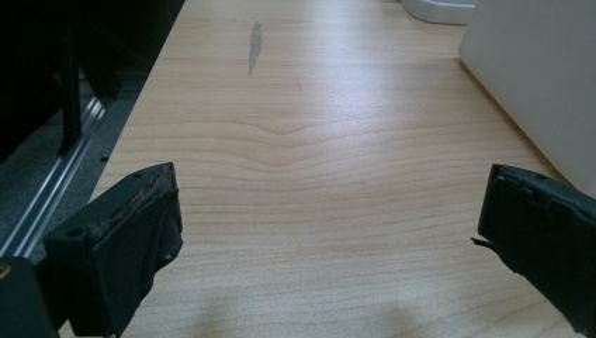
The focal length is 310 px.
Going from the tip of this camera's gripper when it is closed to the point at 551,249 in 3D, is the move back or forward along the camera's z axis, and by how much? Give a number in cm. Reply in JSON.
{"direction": "back", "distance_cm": 3.8}

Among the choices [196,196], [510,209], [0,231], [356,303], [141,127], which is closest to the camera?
[510,209]

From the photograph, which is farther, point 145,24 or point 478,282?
point 145,24

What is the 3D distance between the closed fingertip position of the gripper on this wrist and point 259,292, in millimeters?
76

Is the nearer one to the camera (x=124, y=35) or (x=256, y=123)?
(x=256, y=123)

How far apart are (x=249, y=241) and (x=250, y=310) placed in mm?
37

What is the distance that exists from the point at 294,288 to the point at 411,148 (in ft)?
0.458

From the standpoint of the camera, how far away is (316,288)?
15.3 cm

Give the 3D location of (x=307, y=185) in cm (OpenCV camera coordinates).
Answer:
(0.6, 1.0, 20.0)

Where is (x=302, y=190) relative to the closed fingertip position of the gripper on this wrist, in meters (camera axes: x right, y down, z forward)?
(-0.007, 0.012, 0.085)

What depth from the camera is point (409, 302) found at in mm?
150

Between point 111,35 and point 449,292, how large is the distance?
1520 millimetres

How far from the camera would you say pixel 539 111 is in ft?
0.750

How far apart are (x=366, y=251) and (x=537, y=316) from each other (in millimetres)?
86

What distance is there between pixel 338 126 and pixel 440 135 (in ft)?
0.271

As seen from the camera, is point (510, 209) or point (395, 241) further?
point (395, 241)

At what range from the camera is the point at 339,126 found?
0.807 feet

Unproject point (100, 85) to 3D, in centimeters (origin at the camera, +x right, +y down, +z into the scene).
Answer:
(-86.1, -36.6, 131.9)

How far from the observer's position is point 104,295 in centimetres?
6.0

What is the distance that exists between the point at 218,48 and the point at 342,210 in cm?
23.7

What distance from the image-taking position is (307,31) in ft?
1.217

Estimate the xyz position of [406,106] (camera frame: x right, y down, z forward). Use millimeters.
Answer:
(96, -56, 270)

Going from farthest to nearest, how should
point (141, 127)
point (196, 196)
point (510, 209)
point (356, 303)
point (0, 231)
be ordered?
point (0, 231), point (141, 127), point (196, 196), point (356, 303), point (510, 209)

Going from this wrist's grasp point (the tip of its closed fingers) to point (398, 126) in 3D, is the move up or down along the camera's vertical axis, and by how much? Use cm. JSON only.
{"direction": "up", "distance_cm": 3.7}

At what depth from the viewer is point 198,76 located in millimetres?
285

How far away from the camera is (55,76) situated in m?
1.118

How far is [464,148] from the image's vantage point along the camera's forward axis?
0.234 meters
